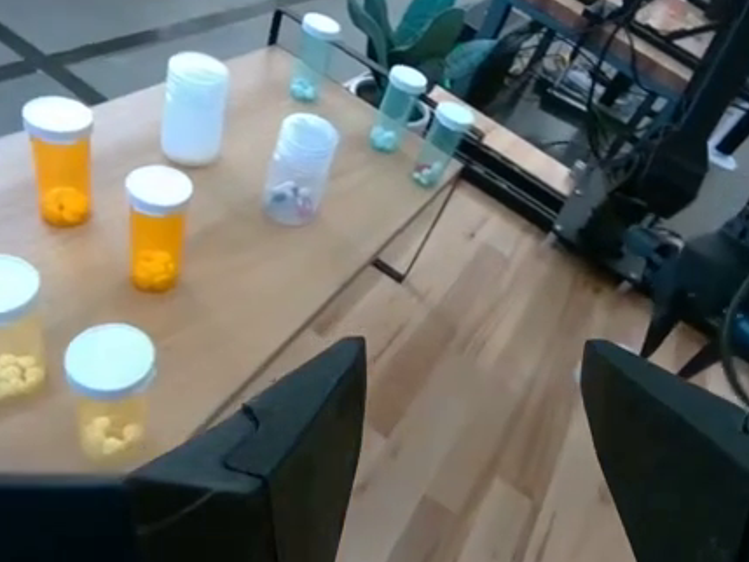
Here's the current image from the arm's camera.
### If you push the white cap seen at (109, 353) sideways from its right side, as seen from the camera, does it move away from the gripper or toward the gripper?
away from the gripper

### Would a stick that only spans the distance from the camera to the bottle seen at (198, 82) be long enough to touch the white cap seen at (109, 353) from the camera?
yes

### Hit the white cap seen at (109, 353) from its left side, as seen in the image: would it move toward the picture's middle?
yes

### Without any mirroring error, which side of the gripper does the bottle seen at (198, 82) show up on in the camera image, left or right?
left

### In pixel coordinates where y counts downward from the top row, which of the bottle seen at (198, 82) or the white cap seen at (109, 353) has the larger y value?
the white cap

